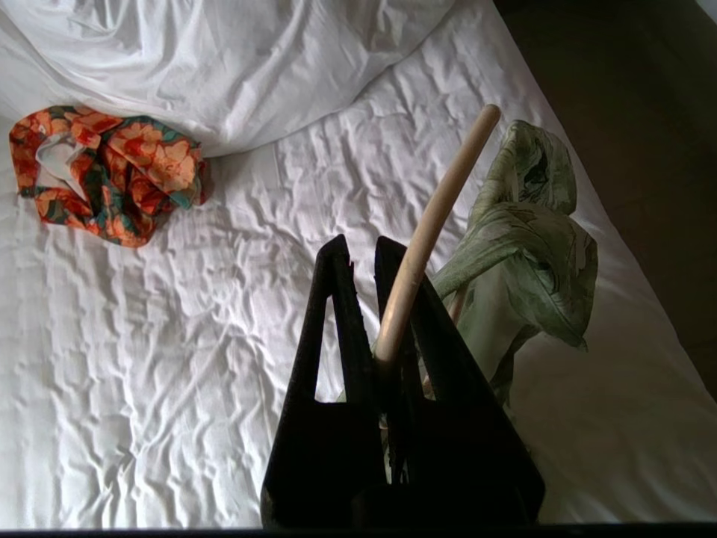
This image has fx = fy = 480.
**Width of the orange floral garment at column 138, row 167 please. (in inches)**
8.7 inches

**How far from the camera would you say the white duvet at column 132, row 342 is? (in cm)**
83.2 centimetres

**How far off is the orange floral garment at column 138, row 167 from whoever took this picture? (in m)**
0.840 metres

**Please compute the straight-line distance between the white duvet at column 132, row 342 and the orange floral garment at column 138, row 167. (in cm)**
30.7 centimetres

